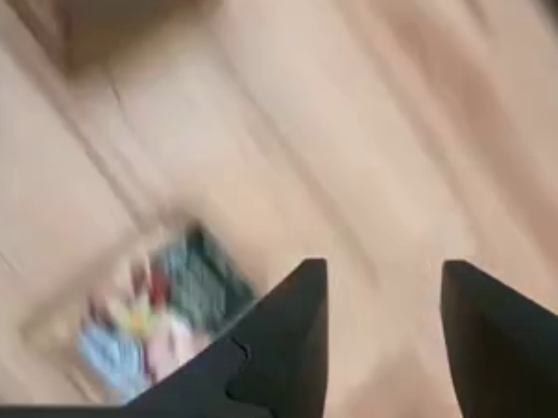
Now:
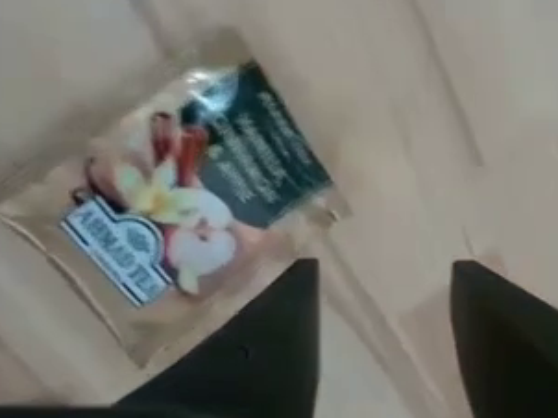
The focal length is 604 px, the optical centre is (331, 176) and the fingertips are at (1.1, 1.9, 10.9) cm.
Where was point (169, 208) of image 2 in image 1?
[146, 326]
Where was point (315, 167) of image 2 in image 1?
[248, 291]
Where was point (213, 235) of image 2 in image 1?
[178, 343]
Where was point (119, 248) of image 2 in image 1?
[113, 358]
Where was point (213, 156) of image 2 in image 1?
[174, 288]
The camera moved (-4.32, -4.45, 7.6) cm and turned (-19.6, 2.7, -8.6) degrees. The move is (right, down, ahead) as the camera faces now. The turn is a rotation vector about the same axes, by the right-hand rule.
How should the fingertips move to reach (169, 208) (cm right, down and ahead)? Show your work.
In image 1: (146, 326)
Lens distortion: small
Corrected for the turn = (146, 326) rotated by (19.6, -2.7, 8.6) degrees = (113, 86)
Shift in y = 86 − 208 = -122 px
Pixels from centre = 86 − 176 = -90 px
Depth = (focal length × move down − pixels from centre × move ahead) / shift = (604 × (-4.45) − (-90) × 7.6) / (-122) = (-2687.8 − (-684)) / (-122) = -2003.8 / (-122) = 16.4 cm
Right of the camera = (x − centre x) × depth / focal length = (169 − 331) × 16.4 / 604 = -4.4 cm
Down from the camera = (y − centre y) × depth / focal length = (208 − 176) × 16.4 / 604 = 0.9 cm
Offset = (right, down, depth) − fingertips = (-4.4, 0.9, 16.4) − (1.1, 1.9, 10.9) = (-5.5, -1.0, 5.5) cm
Between the fingers? no
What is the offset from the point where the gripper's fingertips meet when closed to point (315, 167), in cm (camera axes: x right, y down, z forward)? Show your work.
In image 1: (248, 291)
Lens distortion: small
Corrected for the turn = (248, 291) rotated by (19.6, -2.7, 8.6) degrees = (218, 67)
Shift in y = 67 − 167 = -100 px
Pixels from centre = 67 − 176 = -109 px
Depth = (focal length × move down − pixels from centre × move ahead) / shift = (604 × (-4.45) − (-109) × 7.6) / (-100) = (-2687.8 − (-828.4)) / (-100) = -1859.4 / (-100) = 18.6 cm
Right of the camera = (x − centre x) × depth / focal length = (315 − 331) × 18.6 / 604 = -0.5 cm
Down from the camera = (y − centre y) × depth / focal length = (167 − 176) × 18.6 / 604 = -0.3 cm
Offset = (right, down, depth) − fingertips = (-0.5, -0.3, 18.6) − (1.1, 1.9, 10.9) = (-1.6, -2.2, 7.7) cm
Between the fingers? no
